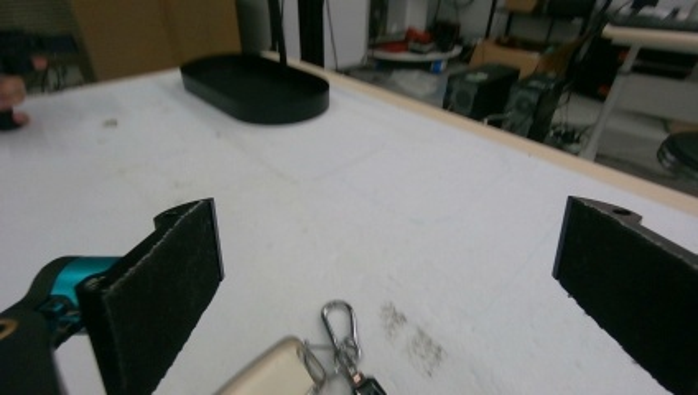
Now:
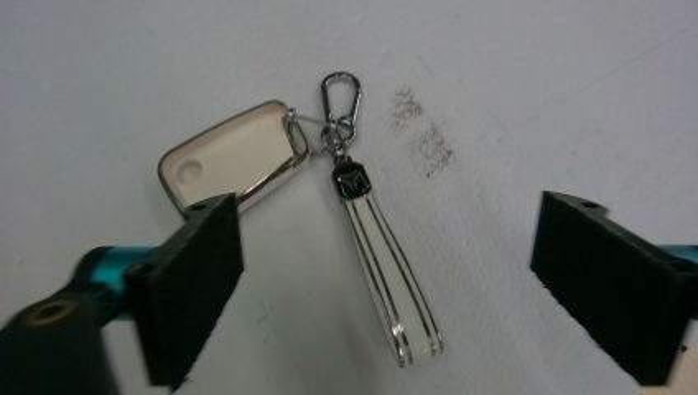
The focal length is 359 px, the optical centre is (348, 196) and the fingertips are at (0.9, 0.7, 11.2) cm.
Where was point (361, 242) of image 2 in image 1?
out of view
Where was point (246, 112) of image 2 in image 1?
[266, 353]
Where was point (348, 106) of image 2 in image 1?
[347, 328]
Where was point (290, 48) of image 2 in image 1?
[288, 290]
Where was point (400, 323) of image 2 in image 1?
out of view
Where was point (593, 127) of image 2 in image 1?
[535, 301]
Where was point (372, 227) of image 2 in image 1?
out of view
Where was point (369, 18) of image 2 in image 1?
[342, 255]
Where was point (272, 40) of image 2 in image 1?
[271, 286]
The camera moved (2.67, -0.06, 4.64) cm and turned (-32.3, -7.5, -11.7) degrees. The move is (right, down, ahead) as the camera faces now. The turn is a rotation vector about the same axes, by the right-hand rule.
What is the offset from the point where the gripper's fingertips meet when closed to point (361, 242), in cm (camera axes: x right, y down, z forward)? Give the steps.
In image 1: out of view, so can't triangulate
Estimated depth ≈ 15.6 cm
Right of the camera = (x − centre x) × depth / focal length = (361 − 348) × 15.6 / 359 = 0.6 cm
Down from the camera = (y − centre y) × depth / focal length = (242 − 196) × 15.6 / 359 = 2.0 cm
Offset = (right, down, depth) − fingertips = (0.6, 2.0, 15.6) − (0.9, 0.7, 11.2) = (-0.3, 1.3, 4.4) cm
Between the fingers? no
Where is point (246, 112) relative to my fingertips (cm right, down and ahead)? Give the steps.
In image 1: (266, 353)
Lens distortion: small
Corrected for the turn = (266, 353) rotated by (32.3, 7.5, 11.7) degrees = (311, 128)
Parallax in x = 311 − 246 = 65 px
Pixels from centre = 311 − 348 = -37 px
Depth = (focal length × move right − pixels from centre × move ahead) / parallax = (359 × 2.67 − (-37) × 4.64) / 65 = (958.53 − (-171.68)) / 65 = 1130.21 / 65 = 17.4 cm
Right of the camera = (x − centre x) × depth / focal length = (246 − 348) × 17.4 / 359 = -4.9 cm
Down from the camera = (y − centre y) × depth / focal length = (112 − 196) × 17.4 / 359 = -4.1 cm
Offset = (right, down, depth) − fingertips = (-4.9, -4.1, 17.4) − (0.9, 0.7, 11.2) = (-5.8, -4.8, 6.2) cm
Between the fingers? no
